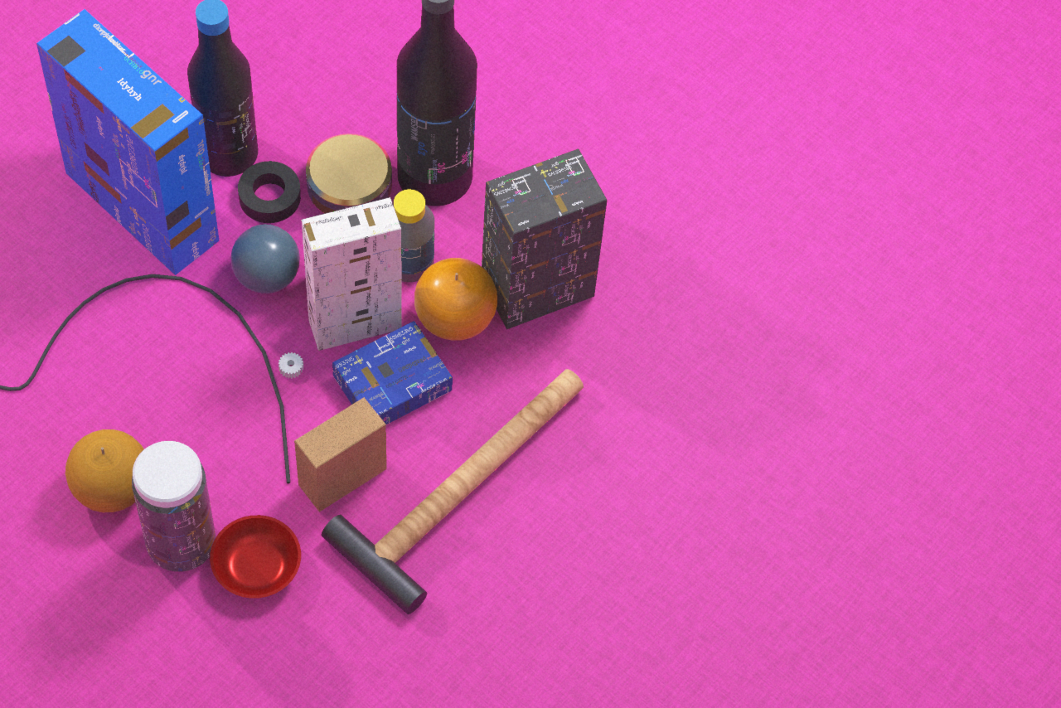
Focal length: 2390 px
### I need to know if pixel (375, 196) is closer than 1 m to the camera. Return a boolean.
False

### What depth would a depth sensor at the camera report for the bottle at (223, 93) (meters)? Roughly is fine. Leave out the unit.
2.3

### What depth does the camera see the hammer at (443, 499) at (meters)? Roughly is fine. Leave out the unit.
2.2

### Could you estimate how far pixel (70, 679) is from the camera (meters)? Roughly is fine. Leave out the unit.
2.1

### how far away is pixel (888, 191) from the camera in this shot
(Unit: meters) Roughly is fine. Leave out the unit.
2.4

